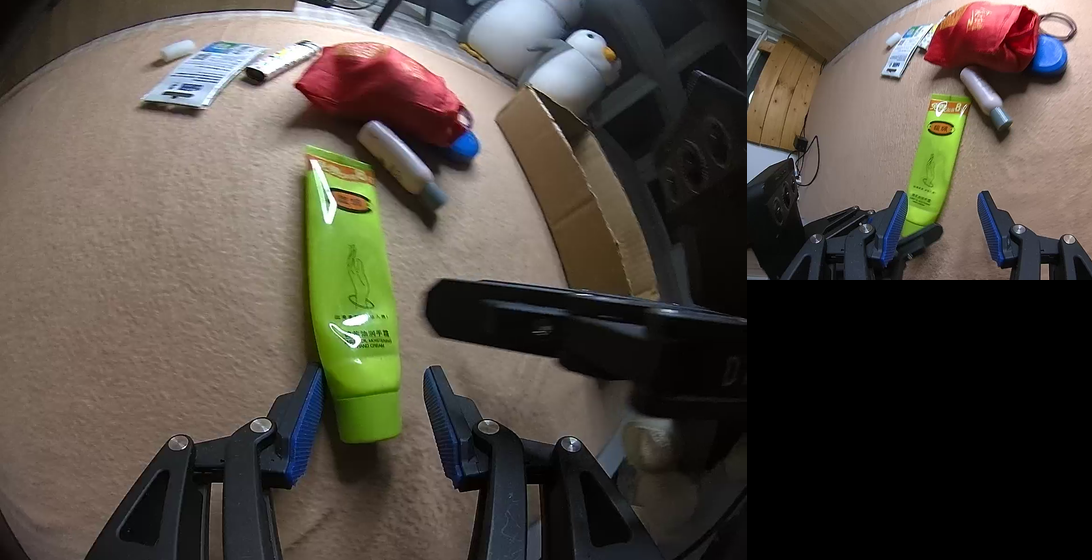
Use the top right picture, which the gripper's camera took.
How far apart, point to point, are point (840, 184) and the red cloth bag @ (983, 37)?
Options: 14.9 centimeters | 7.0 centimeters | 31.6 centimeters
31.6 centimeters
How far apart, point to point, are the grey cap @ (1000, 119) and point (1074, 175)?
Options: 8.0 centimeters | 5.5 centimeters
8.0 centimeters
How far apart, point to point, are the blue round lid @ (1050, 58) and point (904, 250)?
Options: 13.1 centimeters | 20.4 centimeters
20.4 centimeters
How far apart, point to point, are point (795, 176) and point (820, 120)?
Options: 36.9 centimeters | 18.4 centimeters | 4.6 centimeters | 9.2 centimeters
36.9 centimeters
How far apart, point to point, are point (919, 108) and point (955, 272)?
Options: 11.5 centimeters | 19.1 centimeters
19.1 centimeters
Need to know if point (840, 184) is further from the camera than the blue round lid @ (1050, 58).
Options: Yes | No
Yes
